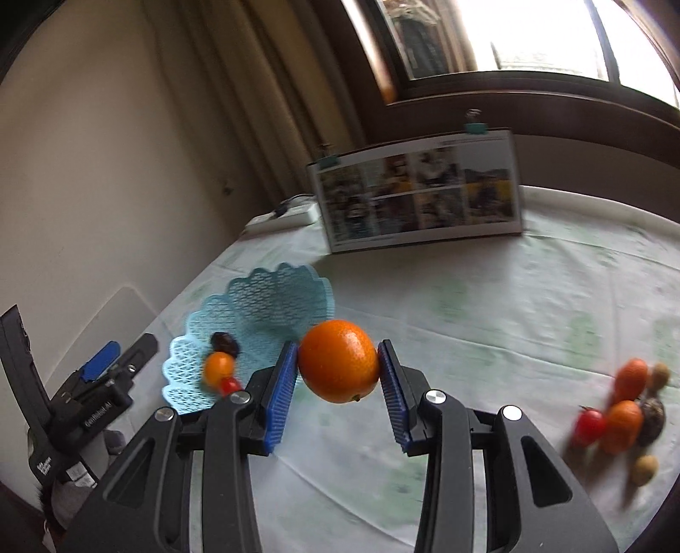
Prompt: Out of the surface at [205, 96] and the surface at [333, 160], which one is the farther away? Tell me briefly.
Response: The surface at [205, 96] is deeper.

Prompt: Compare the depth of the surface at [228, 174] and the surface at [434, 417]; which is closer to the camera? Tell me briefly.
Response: The surface at [434, 417], it seems.

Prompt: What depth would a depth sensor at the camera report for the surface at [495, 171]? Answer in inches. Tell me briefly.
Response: 10.7 inches from the camera.

